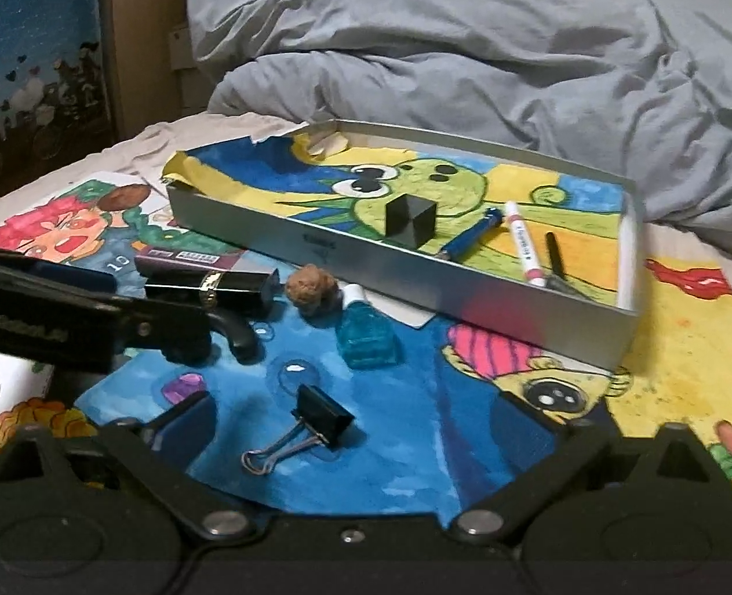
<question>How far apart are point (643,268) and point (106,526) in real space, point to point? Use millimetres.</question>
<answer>Approximately 281 mm.</answer>
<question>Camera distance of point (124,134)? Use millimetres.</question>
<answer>Approximately 1067 mm.</answer>
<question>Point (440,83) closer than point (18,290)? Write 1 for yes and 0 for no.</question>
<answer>0</answer>
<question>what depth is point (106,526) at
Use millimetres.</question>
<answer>Approximately 48 mm.</answer>
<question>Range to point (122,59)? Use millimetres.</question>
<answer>Approximately 956 mm.</answer>
